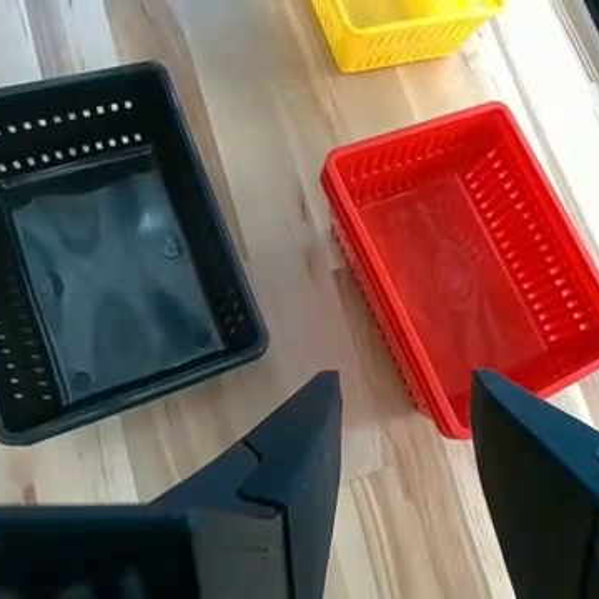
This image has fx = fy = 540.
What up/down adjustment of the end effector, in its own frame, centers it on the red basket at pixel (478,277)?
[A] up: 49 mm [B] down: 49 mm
[B] down: 49 mm

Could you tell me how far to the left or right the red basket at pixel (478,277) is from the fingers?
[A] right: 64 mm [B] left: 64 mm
[A] right: 64 mm

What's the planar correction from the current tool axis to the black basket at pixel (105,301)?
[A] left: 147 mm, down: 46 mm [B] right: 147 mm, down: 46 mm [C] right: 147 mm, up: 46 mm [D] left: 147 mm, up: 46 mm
[A] left: 147 mm, down: 46 mm

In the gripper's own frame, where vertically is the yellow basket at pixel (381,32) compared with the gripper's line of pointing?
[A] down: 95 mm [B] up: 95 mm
[B] up: 95 mm

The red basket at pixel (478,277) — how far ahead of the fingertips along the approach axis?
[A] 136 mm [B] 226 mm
[B] 226 mm

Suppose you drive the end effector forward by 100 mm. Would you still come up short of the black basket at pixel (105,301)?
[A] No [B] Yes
[B] Yes

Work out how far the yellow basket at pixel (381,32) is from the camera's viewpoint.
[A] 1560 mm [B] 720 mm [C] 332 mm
[C] 332 mm

